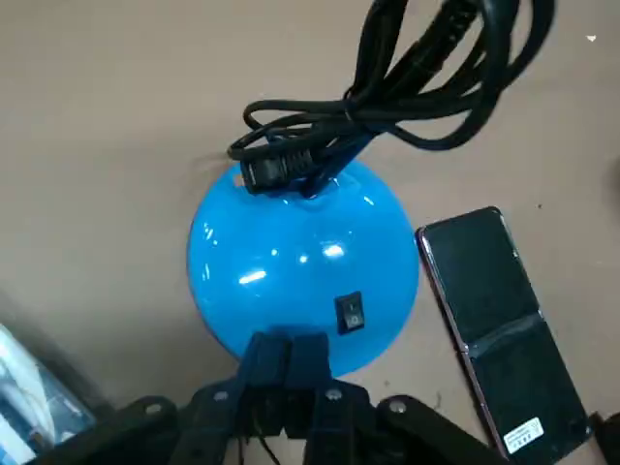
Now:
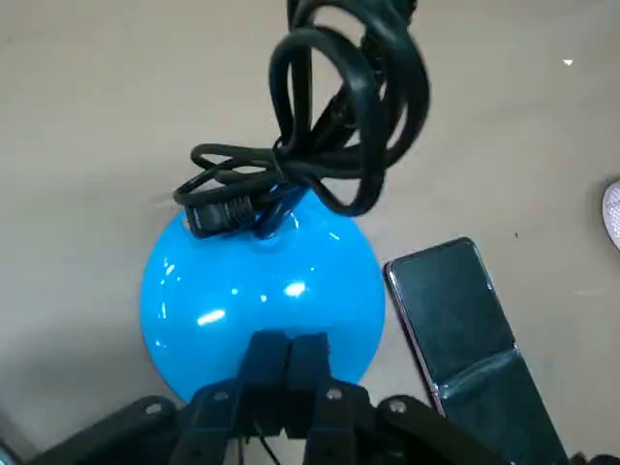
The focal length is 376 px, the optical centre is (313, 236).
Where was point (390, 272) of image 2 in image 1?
[423, 237]
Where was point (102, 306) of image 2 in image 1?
[151, 263]
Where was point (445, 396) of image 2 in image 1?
[474, 356]
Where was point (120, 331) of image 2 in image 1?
[169, 287]
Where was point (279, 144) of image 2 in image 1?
[348, 95]
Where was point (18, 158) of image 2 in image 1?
[67, 117]
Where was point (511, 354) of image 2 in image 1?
[535, 318]
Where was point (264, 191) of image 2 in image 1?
[324, 145]
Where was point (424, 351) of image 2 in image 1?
[455, 313]
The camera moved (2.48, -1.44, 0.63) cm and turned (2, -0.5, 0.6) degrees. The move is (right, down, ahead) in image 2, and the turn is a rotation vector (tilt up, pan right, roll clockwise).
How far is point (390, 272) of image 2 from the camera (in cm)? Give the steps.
Match in image 1: (423, 237)
Lens distortion: small
With the camera's turn undone = (423, 237) rotated by (-2, 0.5, -0.6) degrees = (427, 249)
Parallax in x = 427 - 390 = 37 px
Pixels from centre = 427 - 313 = 114 px
Depth = (focal length * move right - pixels from centre * move ahead) / parallax = (376 * 2.48 - 114 * 0.63) / 37 = (932.48 - 71.82) / 37 = 860.66 / 37 = 23.3 cm
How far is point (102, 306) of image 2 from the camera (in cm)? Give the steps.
Match in image 1: (151, 263)
Lens distortion: small
With the camera's turn undone = (151, 263) rotated by (-2, 0.5, -0.6) degrees = (155, 278)
Parallax in x = 155 - 102 = 53 px
Pixels from centre = 155 - 313 = -158 px
Depth = (focal length * move right - pixels from centre * move ahead) / parallax = (376 * 2.48 - (-158) * 0.63) / 53 = (932.48 - (-99.54)) / 53 = 1032.02 / 53 = 19.5 cm
